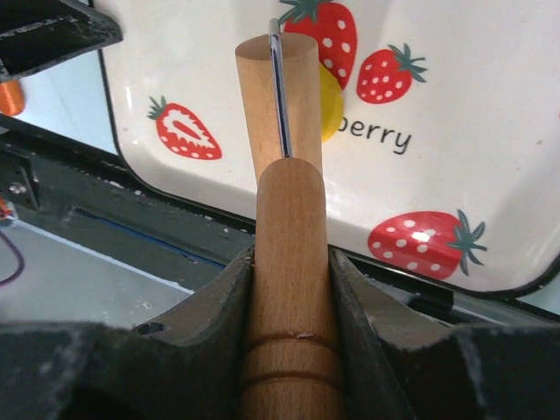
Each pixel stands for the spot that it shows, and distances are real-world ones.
Input: Between the point at [279, 318] and the point at [364, 230], what's the distance?
Output: 208 mm
Input: Between the point at [371, 330] and the point at [174, 91], what's the distance?
Output: 261 mm
Input: Between the point at [517, 228] and the point at [241, 193], what's the distance?
Output: 211 mm
Input: Report the depth value at the point at [517, 228].
Output: 253 mm
Input: Along the viewing direction, how far away is the point at [364, 230]?
Output: 301 mm
